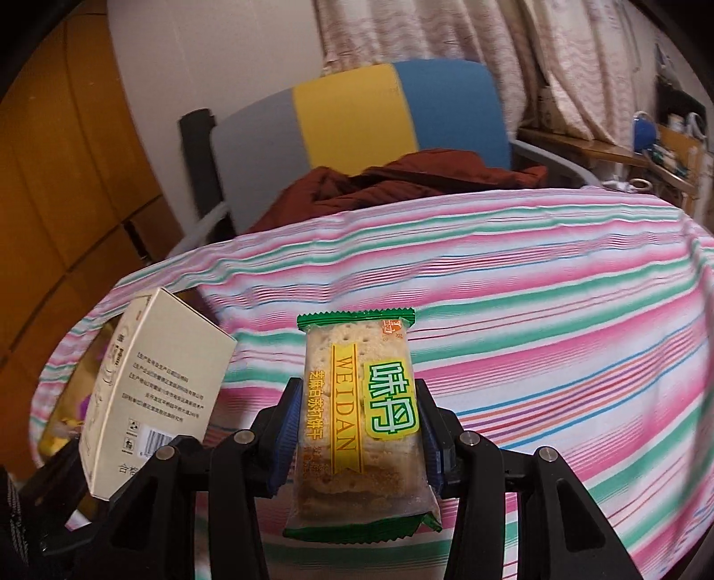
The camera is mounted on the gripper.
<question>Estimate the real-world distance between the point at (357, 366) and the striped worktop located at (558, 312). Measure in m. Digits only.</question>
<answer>0.191</answer>
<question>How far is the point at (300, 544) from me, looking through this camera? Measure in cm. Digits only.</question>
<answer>11.2</answer>
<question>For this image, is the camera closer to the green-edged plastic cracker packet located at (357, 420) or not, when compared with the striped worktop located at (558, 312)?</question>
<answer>yes</answer>
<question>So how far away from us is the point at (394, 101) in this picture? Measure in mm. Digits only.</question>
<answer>719</answer>
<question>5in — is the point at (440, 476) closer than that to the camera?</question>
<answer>yes</answer>
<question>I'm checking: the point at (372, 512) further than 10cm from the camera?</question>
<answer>no</answer>
